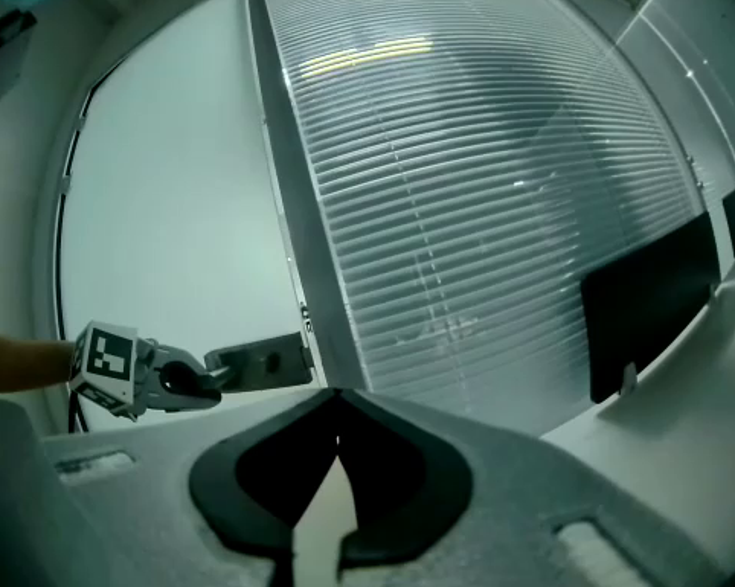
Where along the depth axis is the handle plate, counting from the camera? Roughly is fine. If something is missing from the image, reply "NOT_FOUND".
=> Somewhere near 0.32 m.
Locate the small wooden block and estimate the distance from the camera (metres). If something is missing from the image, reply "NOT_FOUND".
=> NOT_FOUND
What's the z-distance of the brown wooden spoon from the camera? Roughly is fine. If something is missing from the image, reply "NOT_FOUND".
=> NOT_FOUND
